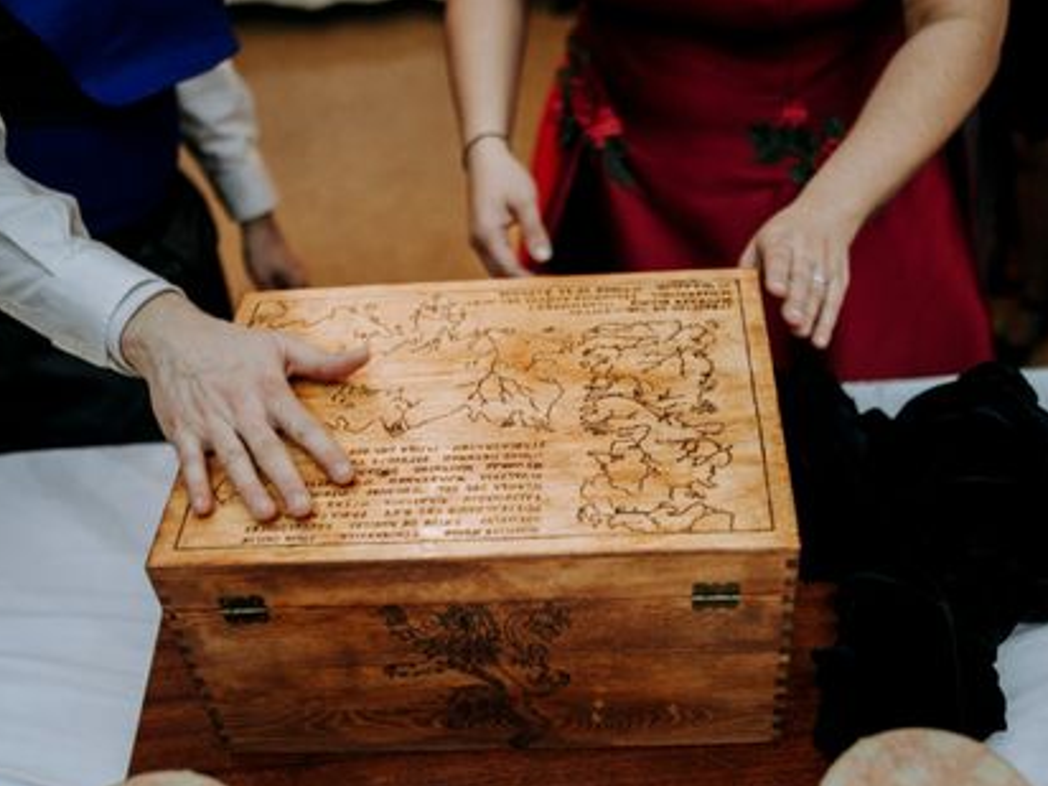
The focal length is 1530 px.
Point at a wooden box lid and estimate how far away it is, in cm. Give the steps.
Location: (520, 428)
Edge pixels: (174, 494), (769, 387)
Span in the image = sqrt((769 - 174)^2 + (494 - 387)^2) = 605 px
Physical span ≈ 35.6 cm
Depth = focal length * physical span / span in the image = 1530 * 35.6 / 605 = 90.0 cm
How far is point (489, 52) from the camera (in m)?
1.27
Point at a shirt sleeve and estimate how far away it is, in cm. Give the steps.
Location: (227, 141)
Edge pixels: (204, 75), (253, 217)
Span in the image = sqrt((253 - 204)^2 + (217 - 75)^2) = 150 px
Physical span ≈ 13.7 cm
Depth = focal length * physical span / span in the image = 1530 * 13.7 / 150 = 139.7 cm
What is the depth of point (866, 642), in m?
0.86
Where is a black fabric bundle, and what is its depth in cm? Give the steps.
Location: (934, 543)
Edge pixels: (909, 726), (955, 380)
Span in the image = sqrt((955 - 909)^2 + (726 - 380)^2) = 349 px
Physical span ≈ 20.9 cm
Depth = focal length * physical span / span in the image = 1530 * 20.9 / 349 = 91.6 cm
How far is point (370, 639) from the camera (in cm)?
86.9
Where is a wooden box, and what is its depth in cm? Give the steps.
Location: (510, 530)
Edge pixels: (174, 632), (779, 443)
Span in the image = sqrt((779 - 174)^2 + (632 - 443)^2) = 634 px
Physical span ≈ 36.5 cm
Depth = focal length * physical span / span in the image = 1530 * 36.5 / 634 = 88.1 cm
